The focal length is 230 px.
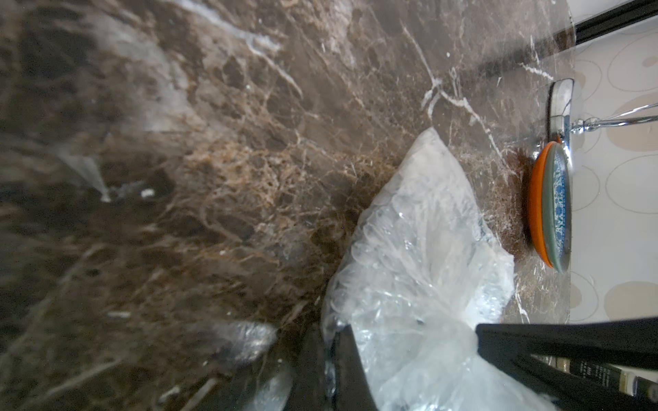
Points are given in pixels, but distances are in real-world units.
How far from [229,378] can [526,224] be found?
348 mm

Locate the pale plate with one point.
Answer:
[558,210]

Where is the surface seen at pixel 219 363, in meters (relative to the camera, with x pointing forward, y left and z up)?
(0.079, 0.037, -0.051)

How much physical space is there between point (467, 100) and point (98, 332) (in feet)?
0.804

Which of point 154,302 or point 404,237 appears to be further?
point 404,237

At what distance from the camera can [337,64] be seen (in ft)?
0.358

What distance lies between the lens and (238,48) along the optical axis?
8.3cm

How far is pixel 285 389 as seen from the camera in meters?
0.094

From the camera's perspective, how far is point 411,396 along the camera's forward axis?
104 millimetres

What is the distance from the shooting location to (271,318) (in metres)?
0.090

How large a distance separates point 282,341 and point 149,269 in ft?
0.179

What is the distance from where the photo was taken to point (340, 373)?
0.068 metres

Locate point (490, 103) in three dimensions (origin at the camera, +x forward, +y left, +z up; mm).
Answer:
(217, -155, 90)

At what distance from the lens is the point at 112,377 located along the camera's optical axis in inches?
2.50

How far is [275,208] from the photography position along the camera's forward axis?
0.299 feet

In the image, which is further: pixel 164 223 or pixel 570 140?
pixel 570 140

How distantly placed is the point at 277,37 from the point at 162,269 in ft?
0.292

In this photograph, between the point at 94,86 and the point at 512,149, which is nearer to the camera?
the point at 94,86

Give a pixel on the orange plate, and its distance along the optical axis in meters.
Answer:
(536, 199), 0.256 meters
